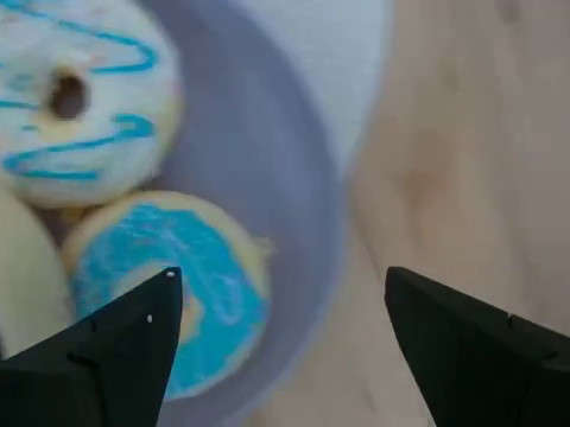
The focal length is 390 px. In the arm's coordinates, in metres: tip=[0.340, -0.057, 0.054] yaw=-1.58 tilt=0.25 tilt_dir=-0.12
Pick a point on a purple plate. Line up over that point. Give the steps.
Purple plate: at (312, 202)
Where the gripper would land: (270, 250)
Offset right in the picture ≈ 0.016 m
Offset up in the picture ≈ 0.019 m
Picture right, in the arm's axes = (cos(yaw), sin(yaw)) = (cos(-1.58), sin(-1.58)) = (-0.009, -1.000)
Picture up, in the arm's axes = (-sin(yaw), cos(yaw)) = (1.000, -0.009)
Move = offset right * picture right + offset up * picture up = 0.016 * (-0.009, -1.000) + 0.019 * (1.000, -0.009) = (0.019, -0.016) m
New position = tip + move = (0.340, -0.057) + (0.019, -0.016) = (0.359, -0.073) m
Length of the move = sqrt(0.019^2 + (-0.016)^2) = 0.025 m
Lined up already (within 0.02 m)? 0.025 >= 0.02, so no
